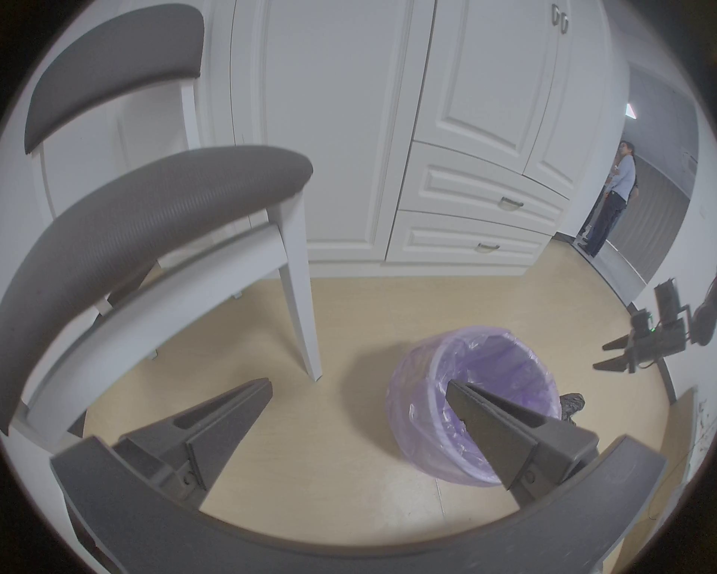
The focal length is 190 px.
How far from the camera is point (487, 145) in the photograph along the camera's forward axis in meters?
0.377

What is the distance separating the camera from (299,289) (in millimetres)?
212

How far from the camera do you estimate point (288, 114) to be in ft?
0.991

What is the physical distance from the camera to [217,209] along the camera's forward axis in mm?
85

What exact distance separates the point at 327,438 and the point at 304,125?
65.7cm

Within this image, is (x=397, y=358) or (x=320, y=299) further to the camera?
(x=320, y=299)

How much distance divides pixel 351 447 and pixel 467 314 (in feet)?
1.780

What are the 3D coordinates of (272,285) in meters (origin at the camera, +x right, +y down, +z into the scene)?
(-0.289, -0.010, 0.625)

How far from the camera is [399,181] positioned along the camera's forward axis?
44.5cm

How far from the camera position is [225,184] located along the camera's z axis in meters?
0.086

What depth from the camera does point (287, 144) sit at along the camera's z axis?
34.8 centimetres

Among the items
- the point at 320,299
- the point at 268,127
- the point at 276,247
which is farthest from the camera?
the point at 320,299

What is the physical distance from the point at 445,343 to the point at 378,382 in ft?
0.808

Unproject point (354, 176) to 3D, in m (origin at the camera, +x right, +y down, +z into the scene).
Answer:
(-0.007, -0.267, 0.426)

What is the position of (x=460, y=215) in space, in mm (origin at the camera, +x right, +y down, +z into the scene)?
(314, -224, 530)

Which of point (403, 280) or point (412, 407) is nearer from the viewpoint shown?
point (412, 407)

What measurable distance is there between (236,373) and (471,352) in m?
0.513

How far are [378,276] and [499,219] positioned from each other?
0.475 meters

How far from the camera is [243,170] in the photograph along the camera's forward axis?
9.8 cm

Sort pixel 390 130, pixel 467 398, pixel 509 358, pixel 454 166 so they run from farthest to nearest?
pixel 454 166 → pixel 390 130 → pixel 509 358 → pixel 467 398

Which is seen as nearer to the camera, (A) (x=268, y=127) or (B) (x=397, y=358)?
(A) (x=268, y=127)

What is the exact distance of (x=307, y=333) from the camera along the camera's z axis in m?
0.275
